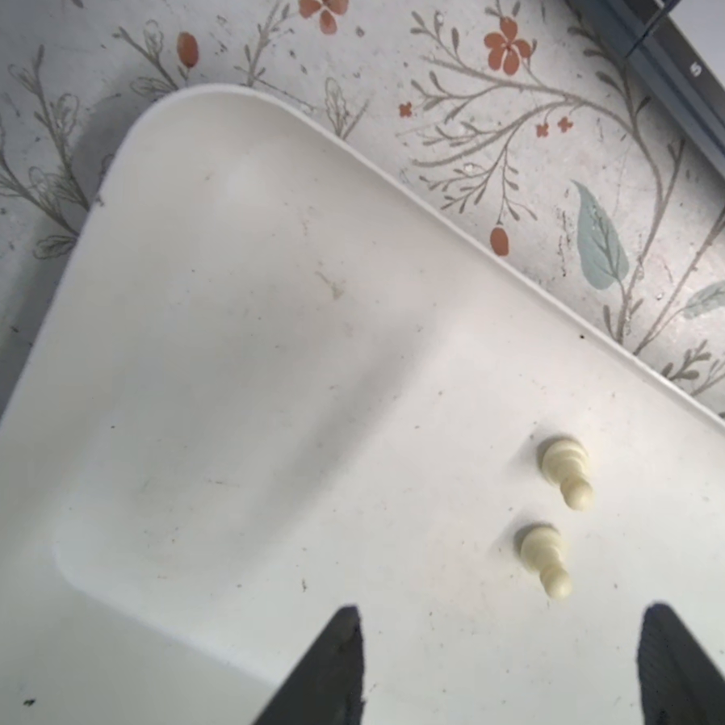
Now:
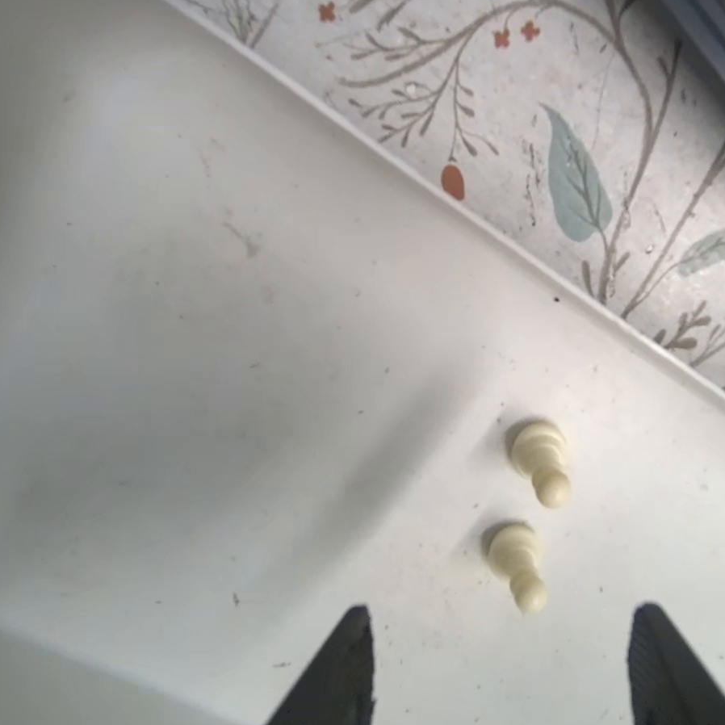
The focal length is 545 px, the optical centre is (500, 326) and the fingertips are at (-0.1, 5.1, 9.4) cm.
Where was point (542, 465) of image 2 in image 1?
[569, 475]
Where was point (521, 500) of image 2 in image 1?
[550, 505]
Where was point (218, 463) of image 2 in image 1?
[297, 468]
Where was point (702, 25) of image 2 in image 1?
[701, 130]
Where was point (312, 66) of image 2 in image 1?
[391, 151]
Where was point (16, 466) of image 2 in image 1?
[134, 468]
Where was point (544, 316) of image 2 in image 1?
[571, 350]
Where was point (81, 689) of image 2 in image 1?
[171, 659]
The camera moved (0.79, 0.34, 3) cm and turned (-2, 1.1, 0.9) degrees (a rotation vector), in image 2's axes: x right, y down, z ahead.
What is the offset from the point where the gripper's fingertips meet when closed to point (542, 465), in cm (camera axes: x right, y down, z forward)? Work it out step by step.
Same point in image 1: (569, 475)
Lens distortion: small
With the camera's turn undone = (569, 475) rotated by (2, -1.1, -0.9) degrees = (560, 453)
Shift in x = 560 - 542 = 18 px
Pixels from centre = 560 - 500 = 60 px
Depth = (focal length × move right - pixels from centre × move ahead) / shift = (545 × 0.79 - 60 × 3) / 18 = (430.55 - 180) / 18 = 250.55 / 18 = 13.9 cm
Right of the camera ≈ 1.1 cm
Down from the camera ≈ 3.3 cm
From the fingertips = (right, down, depth) - fingertips = (1.1, 3.3, 13.9) - (-0.1, 5.1, 9.4) = (1.2, -1.8, 4.5) cm
Between the fingers? no
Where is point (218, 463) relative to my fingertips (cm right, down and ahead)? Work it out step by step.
Same point in image 1: (297, 468)
Lens distortion: small
With the camera's turn undone = (297, 468) rotated by (2, -1.1, -0.9) degrees = (289, 452)
Shift in x = 289 - 218 = 71 px
Pixels from centre = 289 - 500 = -211 px
Depth = (focal length × move right - pixels from centre × move ahead) / shift = (545 × 0.79 - (-211) × 3) / 71 = (430.55 - (-633)) / 71 = 1063.55 / 71 = 15.0 cm
Right of the camera ≈ -7.8 cm
Down from the camera ≈ 3.5 cm
From the fingertips = (right, down, depth) - fingertips = (-7.8, 3.5, 15.0) - (-0.1, 5.1, 9.4) = (-7.7, -1.6, 5.6) cm
Between the fingers? no
